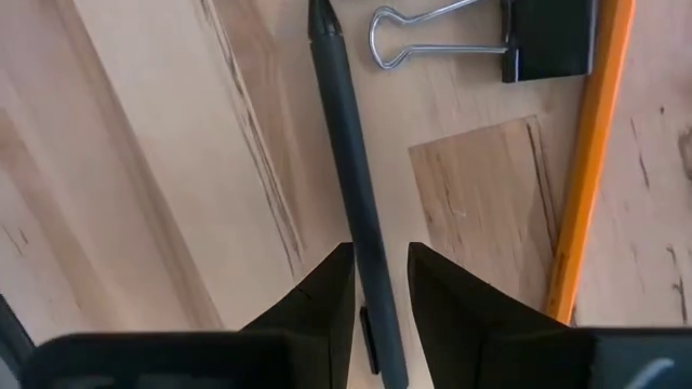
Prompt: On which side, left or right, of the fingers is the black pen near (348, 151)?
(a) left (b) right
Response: (a) left

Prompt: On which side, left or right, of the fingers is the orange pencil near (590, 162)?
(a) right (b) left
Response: (a) right

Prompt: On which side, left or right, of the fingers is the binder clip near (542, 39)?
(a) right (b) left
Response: (a) right

